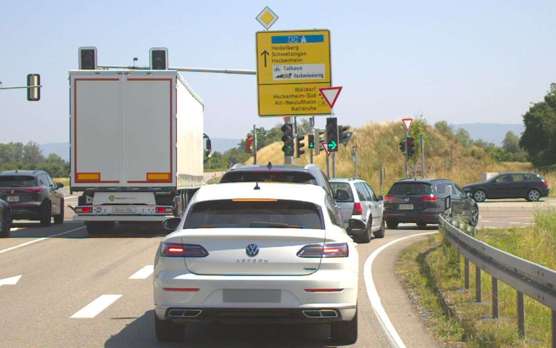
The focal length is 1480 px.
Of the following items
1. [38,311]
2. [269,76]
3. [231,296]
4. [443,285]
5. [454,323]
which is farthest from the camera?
[269,76]

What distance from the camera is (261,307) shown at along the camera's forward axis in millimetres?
12274

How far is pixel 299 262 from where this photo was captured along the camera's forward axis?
12375mm

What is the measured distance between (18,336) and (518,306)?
20.0 ft

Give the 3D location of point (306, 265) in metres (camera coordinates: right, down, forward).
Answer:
(0.24, 0.76, 12.35)

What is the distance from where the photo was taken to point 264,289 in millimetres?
12358

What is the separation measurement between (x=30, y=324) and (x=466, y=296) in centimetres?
638

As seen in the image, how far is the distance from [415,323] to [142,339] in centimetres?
306

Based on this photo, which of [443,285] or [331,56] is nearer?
[443,285]

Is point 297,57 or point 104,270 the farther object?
point 297,57

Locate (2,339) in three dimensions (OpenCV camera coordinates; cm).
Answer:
(-254, 152, 1364)

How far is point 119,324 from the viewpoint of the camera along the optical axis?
48.7 ft

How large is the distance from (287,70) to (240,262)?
1576 inches

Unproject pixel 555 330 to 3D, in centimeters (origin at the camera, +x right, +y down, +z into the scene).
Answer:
(272, 153, 1449)

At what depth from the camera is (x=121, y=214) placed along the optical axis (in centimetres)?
3520

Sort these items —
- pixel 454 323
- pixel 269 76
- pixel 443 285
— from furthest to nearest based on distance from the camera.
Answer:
pixel 269 76
pixel 443 285
pixel 454 323

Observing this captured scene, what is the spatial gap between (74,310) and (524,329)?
5.07 meters

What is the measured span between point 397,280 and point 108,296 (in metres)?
4.82

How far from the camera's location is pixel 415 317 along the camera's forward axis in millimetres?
15668

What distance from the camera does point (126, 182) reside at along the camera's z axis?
35.2m

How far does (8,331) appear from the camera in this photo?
14.4 meters

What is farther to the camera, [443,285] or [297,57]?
[297,57]

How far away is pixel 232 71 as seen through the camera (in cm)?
5230
